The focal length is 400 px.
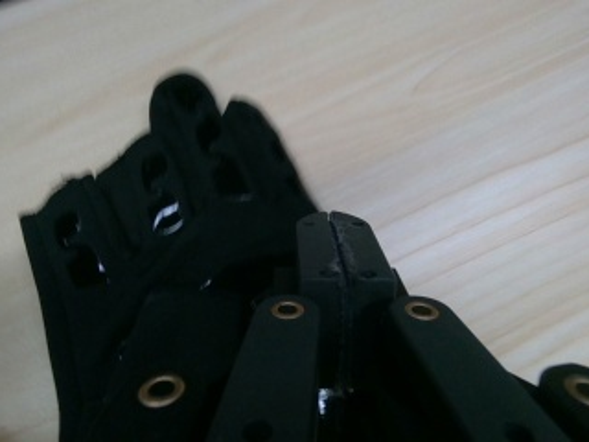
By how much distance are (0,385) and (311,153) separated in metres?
0.137

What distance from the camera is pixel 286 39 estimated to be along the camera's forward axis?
196 millimetres

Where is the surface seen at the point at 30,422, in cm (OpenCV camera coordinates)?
(-8.4, 6.4, 12.6)

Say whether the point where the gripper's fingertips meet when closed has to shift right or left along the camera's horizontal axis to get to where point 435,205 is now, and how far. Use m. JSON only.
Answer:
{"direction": "right", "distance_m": 0.042}

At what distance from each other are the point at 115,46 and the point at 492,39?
186 mm

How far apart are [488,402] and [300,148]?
0.127 metres

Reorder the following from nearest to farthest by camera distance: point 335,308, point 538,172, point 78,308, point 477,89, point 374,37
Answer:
1. point 335,308
2. point 78,308
3. point 538,172
4. point 477,89
5. point 374,37

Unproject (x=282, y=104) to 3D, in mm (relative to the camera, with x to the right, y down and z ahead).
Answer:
(-5, -52, 176)

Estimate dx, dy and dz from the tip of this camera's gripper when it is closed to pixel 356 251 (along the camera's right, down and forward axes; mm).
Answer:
(4, -1, -26)

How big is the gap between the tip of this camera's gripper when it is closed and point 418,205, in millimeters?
50

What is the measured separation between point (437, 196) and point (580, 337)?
0.062 m

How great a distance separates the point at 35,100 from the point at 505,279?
0.723ft

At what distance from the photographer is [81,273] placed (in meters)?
0.132

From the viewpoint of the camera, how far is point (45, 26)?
0.221 m

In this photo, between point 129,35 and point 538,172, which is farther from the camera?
point 129,35

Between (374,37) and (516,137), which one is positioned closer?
(516,137)

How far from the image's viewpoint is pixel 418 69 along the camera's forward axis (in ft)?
0.584

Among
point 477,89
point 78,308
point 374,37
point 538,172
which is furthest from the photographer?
point 374,37

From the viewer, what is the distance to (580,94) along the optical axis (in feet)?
0.532

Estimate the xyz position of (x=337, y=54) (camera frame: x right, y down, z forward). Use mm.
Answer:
(20, -78, 187)

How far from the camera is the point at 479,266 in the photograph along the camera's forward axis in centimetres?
13.3

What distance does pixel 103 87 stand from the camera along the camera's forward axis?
19.4 centimetres

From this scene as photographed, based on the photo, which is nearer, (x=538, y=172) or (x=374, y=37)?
(x=538, y=172)

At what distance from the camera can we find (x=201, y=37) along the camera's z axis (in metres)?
0.203

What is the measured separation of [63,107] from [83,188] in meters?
0.056

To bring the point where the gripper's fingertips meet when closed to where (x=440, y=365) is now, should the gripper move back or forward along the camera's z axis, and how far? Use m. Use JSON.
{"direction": "back", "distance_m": 0.056}

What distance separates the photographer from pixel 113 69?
0.652 feet
